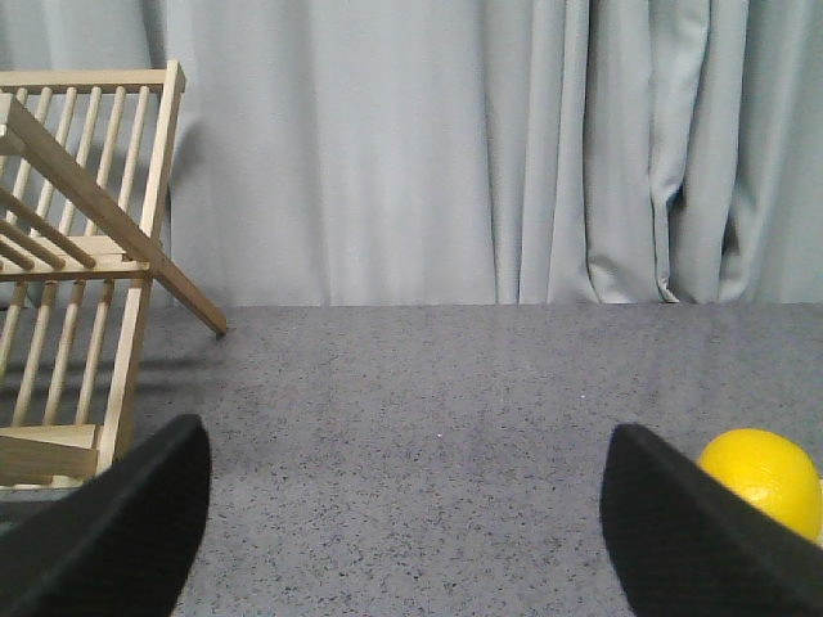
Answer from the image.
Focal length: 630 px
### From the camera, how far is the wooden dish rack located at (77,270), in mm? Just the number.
471

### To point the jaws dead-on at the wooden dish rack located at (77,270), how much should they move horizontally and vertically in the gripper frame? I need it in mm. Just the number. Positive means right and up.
(-241, -85)

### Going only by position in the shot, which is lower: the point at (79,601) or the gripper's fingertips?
the point at (79,601)

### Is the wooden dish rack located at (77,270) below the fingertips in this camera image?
no

